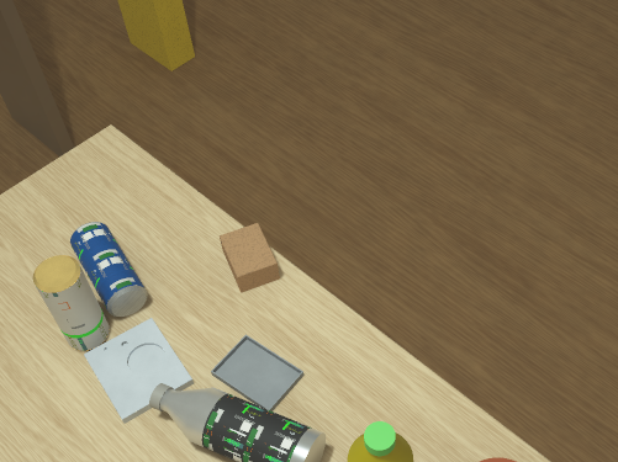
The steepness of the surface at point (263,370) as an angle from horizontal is 0°.
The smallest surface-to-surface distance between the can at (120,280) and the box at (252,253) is 11.0 cm.
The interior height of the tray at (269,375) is 0.8 cm.
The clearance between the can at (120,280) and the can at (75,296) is 0.6 cm.
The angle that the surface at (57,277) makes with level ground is 0°.
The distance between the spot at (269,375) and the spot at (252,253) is 16.9 cm.
